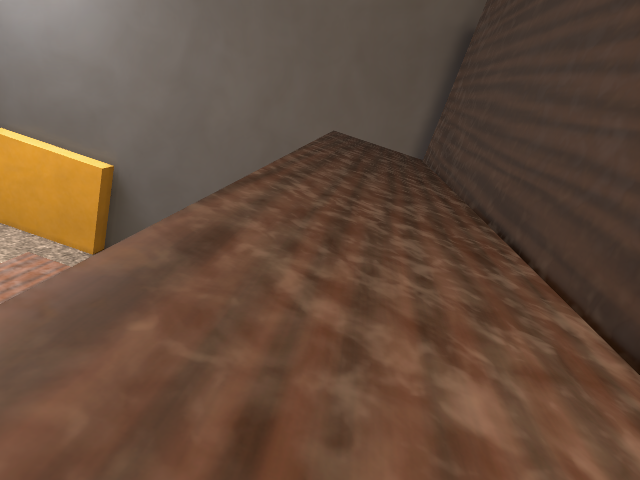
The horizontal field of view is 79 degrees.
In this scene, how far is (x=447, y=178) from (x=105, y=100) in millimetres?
2604

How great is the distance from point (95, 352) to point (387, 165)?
110.8 cm

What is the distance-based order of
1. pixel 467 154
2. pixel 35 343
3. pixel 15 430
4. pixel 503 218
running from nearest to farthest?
1. pixel 15 430
2. pixel 35 343
3. pixel 503 218
4. pixel 467 154

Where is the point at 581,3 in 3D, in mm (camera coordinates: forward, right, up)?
(796, 538, 487)

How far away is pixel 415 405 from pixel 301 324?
8.4 cm

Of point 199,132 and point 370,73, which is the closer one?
point 370,73

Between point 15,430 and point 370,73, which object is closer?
point 15,430

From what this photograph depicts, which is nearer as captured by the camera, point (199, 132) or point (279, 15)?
point (279, 15)

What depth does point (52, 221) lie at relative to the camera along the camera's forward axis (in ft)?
9.971

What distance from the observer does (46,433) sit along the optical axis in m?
0.139

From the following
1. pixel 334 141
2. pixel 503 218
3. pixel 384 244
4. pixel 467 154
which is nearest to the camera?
pixel 384 244

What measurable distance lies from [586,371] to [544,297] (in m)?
0.159

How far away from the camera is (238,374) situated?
195 millimetres

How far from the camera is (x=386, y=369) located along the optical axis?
0.774 feet

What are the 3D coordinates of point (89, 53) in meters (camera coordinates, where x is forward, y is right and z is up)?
(2.732, -1.629, 1.318)

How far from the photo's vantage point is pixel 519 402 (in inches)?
9.71

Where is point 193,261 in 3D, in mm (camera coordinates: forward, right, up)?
(286, -93, -16)

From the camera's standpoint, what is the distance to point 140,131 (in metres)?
2.864

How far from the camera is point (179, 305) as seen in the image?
232mm

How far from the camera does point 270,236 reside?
1.233 feet

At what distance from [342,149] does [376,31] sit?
1.636 m

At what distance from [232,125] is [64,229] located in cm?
159.8

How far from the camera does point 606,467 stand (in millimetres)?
215
